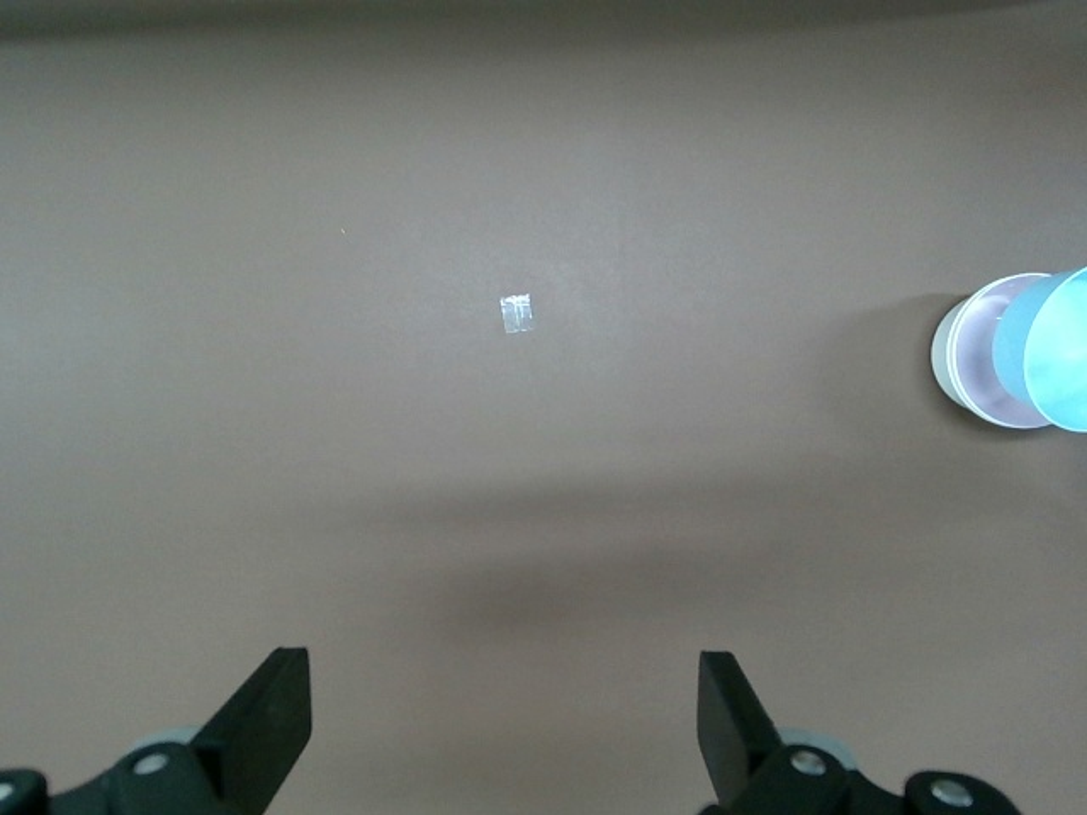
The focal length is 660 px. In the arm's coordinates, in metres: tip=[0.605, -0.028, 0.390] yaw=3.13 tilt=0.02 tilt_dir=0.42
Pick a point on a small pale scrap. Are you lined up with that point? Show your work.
Small pale scrap: at (518, 321)
Spot straight below the gripper: (547, 442)
Gap right in the image ≈ -0.022 m
Gap up in the image ≈ 0.103 m
Image right, in the arm's axes = (cos(yaw), sin(yaw)) = (cos(3.13), sin(3.13)) = (-1.000, 0.012)
Image up, in the arm's axes = (-sin(yaw), cos(yaw)) = (-0.012, -1.000)
Move = gap right · image right + gap up · image up = -0.022 · (-1.000, 0.012) + 0.103 · (-0.012, -1.000) = (0.021, -0.103) m
Goal = tip + move = (0.605, -0.028) + (0.021, -0.103) = (0.626, -0.131) m
Length of the move = √(0.021² + (-0.103)²) = 0.105 m
Lined up (within 0.02 m)? 0.105 ≥ 0.02, so no
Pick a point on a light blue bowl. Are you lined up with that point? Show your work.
Light blue bowl: at (1040, 343)
Spot straight below the gripper: (547, 442)
Gap right in the image ≈ 0.323 m
Gap up in the image ≈ 0.078 m
Image right, in the arm's axes = (cos(yaw), sin(yaw)) = (cos(3.13), sin(3.13)) = (-1.000, 0.012)
Image up, in the arm's axes = (-sin(yaw), cos(yaw)) = (-0.012, -1.000)
Move = gap right · image right + gap up · image up = 0.323 · (-1.000, 0.012) + 0.078 · (-0.012, -1.000) = (-0.324, -0.074) m
Goal = tip + move = (0.605, -0.028) + (-0.324, -0.074) = (0.281, -0.102) m
Length of the move = √((-0.324)² + (-0.074)²) = 0.332 m
Lined up (within 0.02 m)? 0.332 ≥ 0.02, so no
